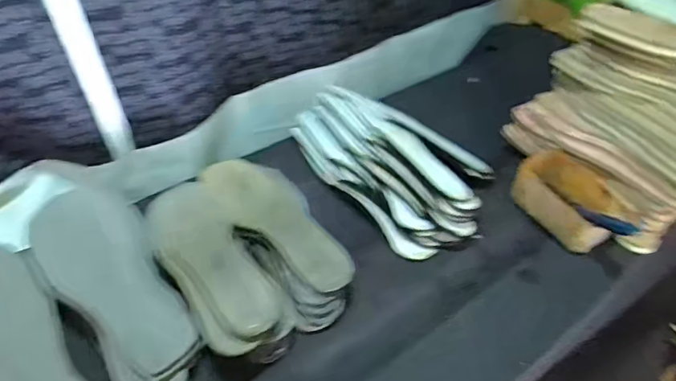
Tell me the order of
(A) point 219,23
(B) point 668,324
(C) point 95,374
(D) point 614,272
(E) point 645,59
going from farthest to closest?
(B) point 668,324 > (A) point 219,23 > (D) point 614,272 > (E) point 645,59 > (C) point 95,374

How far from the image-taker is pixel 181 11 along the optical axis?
0.719 metres

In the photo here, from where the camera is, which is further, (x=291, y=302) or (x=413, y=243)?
(x=413, y=243)

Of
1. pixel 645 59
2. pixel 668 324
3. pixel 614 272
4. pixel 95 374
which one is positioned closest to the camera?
pixel 95 374

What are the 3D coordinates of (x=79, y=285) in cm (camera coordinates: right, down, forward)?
(-27.4, 10.1, 52.4)

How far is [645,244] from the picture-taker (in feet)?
2.130

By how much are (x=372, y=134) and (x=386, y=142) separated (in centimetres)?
2.5

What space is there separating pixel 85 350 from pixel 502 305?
487 millimetres

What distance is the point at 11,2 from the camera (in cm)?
57.9

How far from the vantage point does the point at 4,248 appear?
54.2 centimetres

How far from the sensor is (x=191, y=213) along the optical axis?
1.987 ft

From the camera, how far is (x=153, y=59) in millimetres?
739

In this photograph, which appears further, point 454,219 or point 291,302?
point 454,219

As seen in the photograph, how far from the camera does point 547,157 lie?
0.669m

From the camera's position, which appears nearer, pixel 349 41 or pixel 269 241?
pixel 269 241

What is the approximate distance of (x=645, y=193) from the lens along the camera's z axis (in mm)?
636

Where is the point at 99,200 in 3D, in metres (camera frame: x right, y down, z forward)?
(-0.287, 0.012, 0.593)

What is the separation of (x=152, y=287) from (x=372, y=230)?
0.288 m

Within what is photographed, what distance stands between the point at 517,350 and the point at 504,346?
0.016 m

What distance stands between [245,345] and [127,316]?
0.437 ft

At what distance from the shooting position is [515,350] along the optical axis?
0.601 metres

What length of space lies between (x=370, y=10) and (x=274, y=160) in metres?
0.412

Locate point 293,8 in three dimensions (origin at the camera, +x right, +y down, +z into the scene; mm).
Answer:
(-79, -323, 876)
